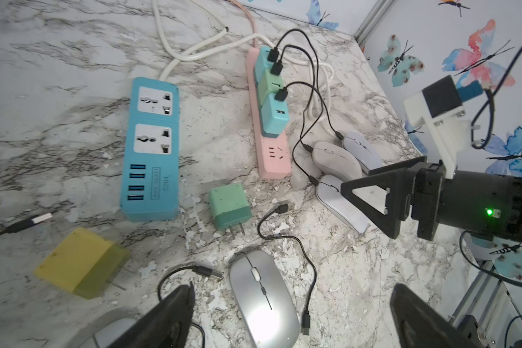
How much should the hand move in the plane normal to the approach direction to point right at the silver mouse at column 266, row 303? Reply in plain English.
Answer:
The in-plane displacement from the gripper axis to the silver mouse at column 266, row 303 amounts to 2.5cm to the left and 12.9cm down.
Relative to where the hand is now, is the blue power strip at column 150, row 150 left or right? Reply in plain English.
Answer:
Aligning the TCP with the blue power strip at column 150, row 150 requires a shift to the left.
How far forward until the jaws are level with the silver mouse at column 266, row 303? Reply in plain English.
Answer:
Projected onto the approach axis, the distance from the fingertips to the silver mouse at column 266, row 303 comes to 7.9cm.
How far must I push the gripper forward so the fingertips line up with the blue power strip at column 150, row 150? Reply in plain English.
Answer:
Looking down the gripper's axis, the fingertips are behind the blue power strip at column 150, row 150 by 14.5cm.
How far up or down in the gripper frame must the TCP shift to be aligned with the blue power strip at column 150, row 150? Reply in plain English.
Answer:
In the end effector frame, the vertical misalignment between the approach axis and the blue power strip at column 150, row 150 is 1.4cm up.
